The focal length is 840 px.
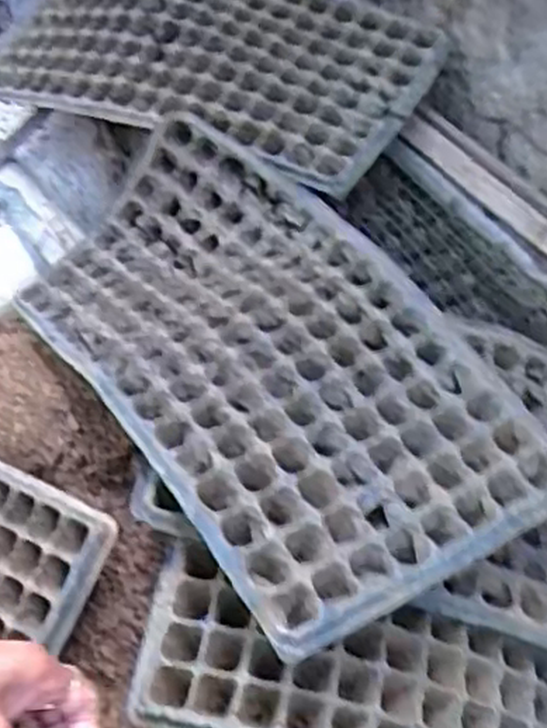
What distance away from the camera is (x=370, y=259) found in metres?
0.771

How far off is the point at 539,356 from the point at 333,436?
0.858 ft

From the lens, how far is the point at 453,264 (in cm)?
93.2

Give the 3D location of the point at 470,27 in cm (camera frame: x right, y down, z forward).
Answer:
(21.5, -37.1, 96.8)

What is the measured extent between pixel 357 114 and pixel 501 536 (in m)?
0.471

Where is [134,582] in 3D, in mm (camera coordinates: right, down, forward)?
(-114, 179, 671)

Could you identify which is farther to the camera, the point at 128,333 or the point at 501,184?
the point at 501,184

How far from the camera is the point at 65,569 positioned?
638 millimetres

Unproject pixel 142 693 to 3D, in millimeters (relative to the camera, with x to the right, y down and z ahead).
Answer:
(-93, 236, 583)

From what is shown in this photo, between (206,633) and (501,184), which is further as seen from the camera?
(501,184)

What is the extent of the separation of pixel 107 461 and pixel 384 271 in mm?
304

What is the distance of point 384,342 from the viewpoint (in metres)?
0.718

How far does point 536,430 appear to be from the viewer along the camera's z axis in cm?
68.8

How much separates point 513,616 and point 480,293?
0.384 metres

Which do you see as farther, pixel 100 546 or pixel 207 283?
pixel 207 283

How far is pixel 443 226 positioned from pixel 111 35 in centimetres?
46.4

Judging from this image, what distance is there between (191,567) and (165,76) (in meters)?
0.568

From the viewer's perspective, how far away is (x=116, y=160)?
1049mm

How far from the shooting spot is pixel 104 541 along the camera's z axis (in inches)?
25.08

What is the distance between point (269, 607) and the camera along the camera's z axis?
1.820 ft

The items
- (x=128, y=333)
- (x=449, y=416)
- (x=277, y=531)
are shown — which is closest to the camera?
(x=277, y=531)

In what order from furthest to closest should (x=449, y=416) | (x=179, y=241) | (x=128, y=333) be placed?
(x=179, y=241) → (x=128, y=333) → (x=449, y=416)

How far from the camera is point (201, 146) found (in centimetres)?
86.7
